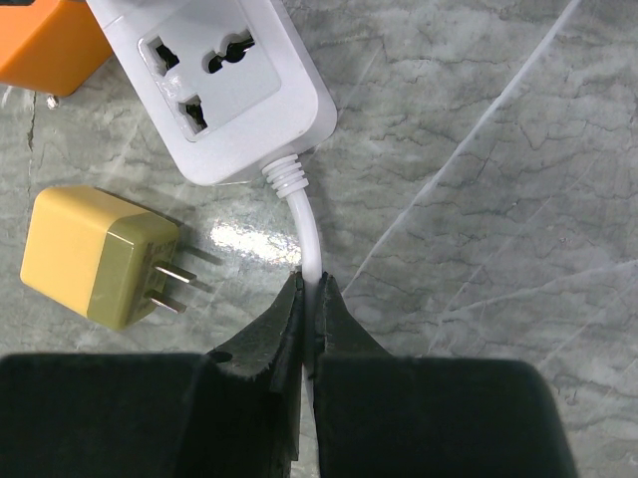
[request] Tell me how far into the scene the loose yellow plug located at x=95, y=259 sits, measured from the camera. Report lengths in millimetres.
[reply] Approximately 135 mm
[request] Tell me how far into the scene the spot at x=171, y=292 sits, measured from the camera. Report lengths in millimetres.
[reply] Approximately 163 mm
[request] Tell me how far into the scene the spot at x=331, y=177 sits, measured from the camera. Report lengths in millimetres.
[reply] Approximately 143 mm
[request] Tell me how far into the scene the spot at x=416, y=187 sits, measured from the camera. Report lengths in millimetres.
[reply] Approximately 139 mm
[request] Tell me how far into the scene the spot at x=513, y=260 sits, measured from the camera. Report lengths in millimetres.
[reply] Approximately 139 mm
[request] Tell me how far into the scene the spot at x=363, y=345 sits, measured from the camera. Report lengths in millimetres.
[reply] Approximately 83 mm
